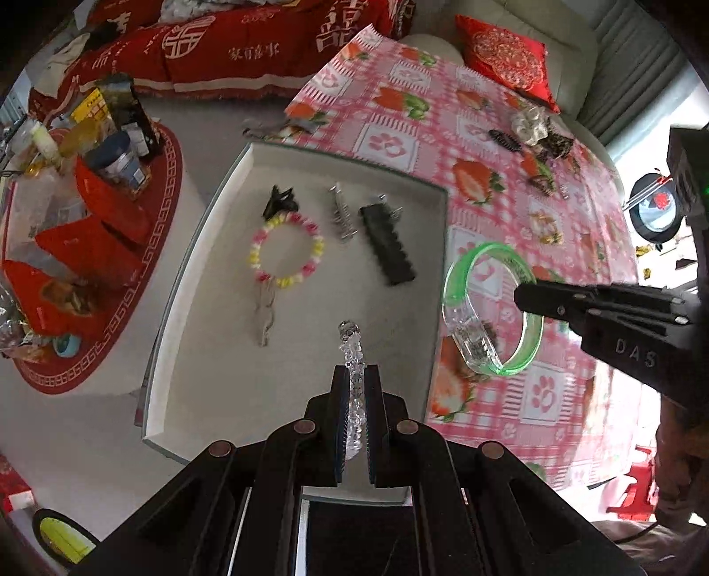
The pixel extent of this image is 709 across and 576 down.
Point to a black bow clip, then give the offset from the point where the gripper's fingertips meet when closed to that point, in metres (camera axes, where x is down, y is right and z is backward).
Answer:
(278,202), offset (-0.126, -0.071, -0.099)

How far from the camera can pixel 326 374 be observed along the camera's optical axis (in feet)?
0.697

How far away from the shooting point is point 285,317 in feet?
0.713

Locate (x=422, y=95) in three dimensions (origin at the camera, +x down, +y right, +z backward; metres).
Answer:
(-0.344, 0.107, -0.350)

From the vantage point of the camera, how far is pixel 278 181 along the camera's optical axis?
0.250m

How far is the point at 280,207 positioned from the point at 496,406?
11.30 inches

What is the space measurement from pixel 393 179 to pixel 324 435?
0.245m

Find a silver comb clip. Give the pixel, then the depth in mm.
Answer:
(341,217), 245 mm

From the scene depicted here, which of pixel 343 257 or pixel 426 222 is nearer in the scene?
pixel 343 257

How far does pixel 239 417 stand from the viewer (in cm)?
19.0

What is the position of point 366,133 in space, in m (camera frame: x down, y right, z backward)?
(-0.213, 0.012, -0.298)

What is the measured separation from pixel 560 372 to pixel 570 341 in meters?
0.048

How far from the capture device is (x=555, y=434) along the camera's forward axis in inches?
9.46

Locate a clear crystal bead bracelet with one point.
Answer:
[352, 349]

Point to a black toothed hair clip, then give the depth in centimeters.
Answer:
[387, 244], 24.7 centimeters

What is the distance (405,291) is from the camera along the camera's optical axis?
24.3 cm

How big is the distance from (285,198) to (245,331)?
12.4 cm

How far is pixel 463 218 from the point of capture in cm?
28.6

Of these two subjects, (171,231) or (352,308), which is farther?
(171,231)

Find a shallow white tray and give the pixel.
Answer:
(212, 283)

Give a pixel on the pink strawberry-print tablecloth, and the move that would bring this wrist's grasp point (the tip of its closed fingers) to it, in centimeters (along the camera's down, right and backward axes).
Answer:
(509,132), offset (-34.4, 27.7, -24.0)

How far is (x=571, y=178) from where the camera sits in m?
0.383

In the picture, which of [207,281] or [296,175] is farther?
[296,175]
